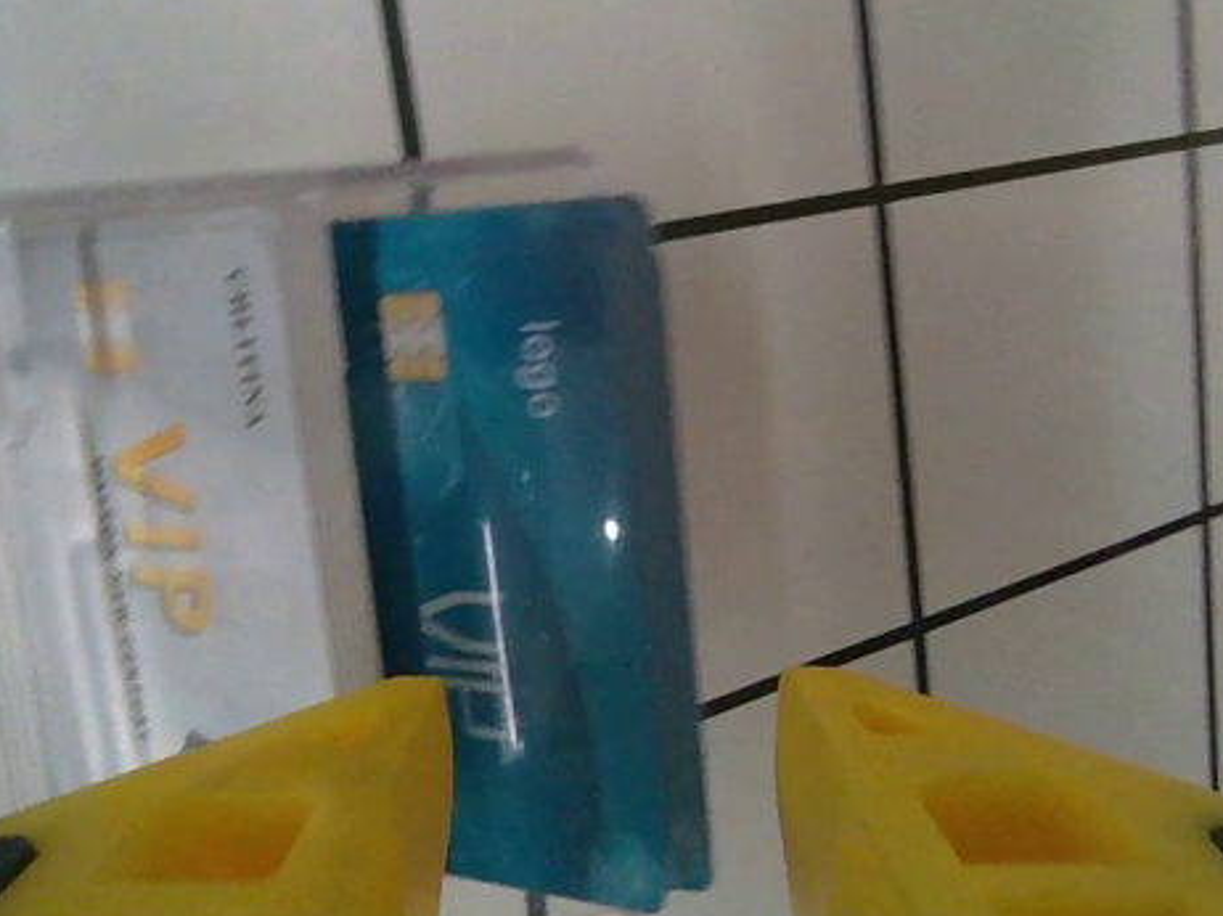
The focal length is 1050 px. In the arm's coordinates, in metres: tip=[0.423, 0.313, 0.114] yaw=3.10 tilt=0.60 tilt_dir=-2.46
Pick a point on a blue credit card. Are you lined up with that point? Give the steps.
Blue credit card: at (525, 546)
Spot straight below the gripper: (468, 609)
Gap right in the image ≈ 0.007 m
Gap up in the image ≈ 0.007 m
Image right, in the arm's axes = (cos(yaw), sin(yaw)) = (cos(3.10), sin(3.10)) = (-0.999, 0.042)
Image up, in the arm's axes = (-sin(yaw), cos(yaw)) = (-0.042, -0.999)
Move = gap right × image right + gap up × image up = 0.007 × (-0.999, 0.042) + 0.007 × (-0.042, -0.999) = (-0.007, -0.007) m
New position = tip + move = (0.423, 0.313) + (-0.007, -0.007) = (0.416, 0.306) m
Distance to move = √((-0.007)² + (-0.007)²) = 0.010 m
Lined up (within 0.02 m)? 0.010 < 0.02, so yes
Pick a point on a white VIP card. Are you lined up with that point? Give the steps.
White VIP card: at (168, 491)
Spot straight below the gripper: (468, 609)
Gap right in the image ≈ -0.032 m
Gap up in the image ≈ 0.015 m
Image right, in the arm's axes = (cos(yaw), sin(yaw)) = (cos(3.10), sin(3.10)) = (-0.999, 0.042)
Image up, in the arm's axes = (-sin(yaw), cos(yaw)) = (-0.042, -0.999)
Move = gap right × image right + gap up × image up = -0.032 × (-0.999, 0.042) + 0.015 × (-0.042, -0.999) = (0.031, -0.016) m
New position = tip + move = (0.423, 0.313) + (0.031, -0.016) = (0.454, 0.297) m
Distance to move = √(0.031² + (-0.016)²) = 0.035 m
Lined up (within 0.02 m)? 0.035 ≥ 0.02, so no
